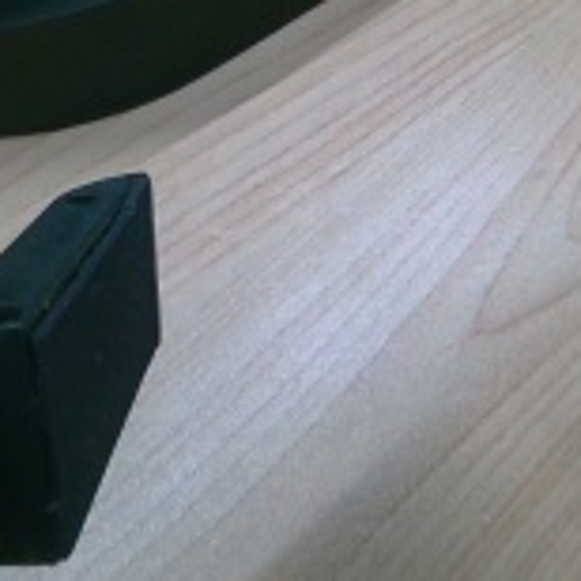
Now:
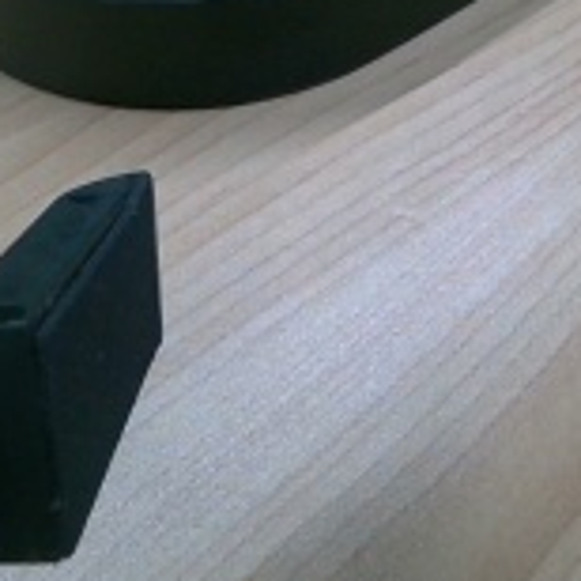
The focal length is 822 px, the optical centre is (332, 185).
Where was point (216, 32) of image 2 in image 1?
[20, 57]
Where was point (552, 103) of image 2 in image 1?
[384, 110]
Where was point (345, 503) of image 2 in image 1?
[129, 544]
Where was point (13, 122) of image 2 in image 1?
out of view
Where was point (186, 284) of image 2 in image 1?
out of view
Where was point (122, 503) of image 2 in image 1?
out of view
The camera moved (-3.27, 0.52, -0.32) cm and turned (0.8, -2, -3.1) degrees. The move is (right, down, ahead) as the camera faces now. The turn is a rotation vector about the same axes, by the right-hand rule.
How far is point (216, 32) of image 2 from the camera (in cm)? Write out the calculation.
Match in image 1: (20, 57)
Lens distortion: small
Without the rotation = (20, 57) rotated by (-0.8, 2, 3.1) degrees = (60, 55)
Parallax in x = 60 − 216 = -156 px
Pixels from centre = 60 − 332 = -272 px
Depth = (focal length × move right − pixels from centre × move ahead) ÷ parallax = (822 × (-3.27) − (-272) × (-0.32)) ÷ (-156) = (-2687.94 − 87.04) ÷ (-156) = -2774.98 ÷ (-156) = 17.8 cm
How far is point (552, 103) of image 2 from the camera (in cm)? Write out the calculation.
Match in image 1: (384, 110)
Lens distortion: small
Without the rotation = (384, 110) rotated by (-0.8, 2, 3.1) degrees = (416, 125)
Parallax in x = 416 − 552 = -136 px
Pixels from centre = 416 − 332 = 84 px
Depth = (focal length × move right − pixels from centre × move ahead) ÷ parallax = (822 × (-3.27) − 84 × (-0.32)) ÷ (-136) = (-2687.94 − (-26.88)) ÷ (-136) = -2661.06 ÷ (-136) = 19.6 cm
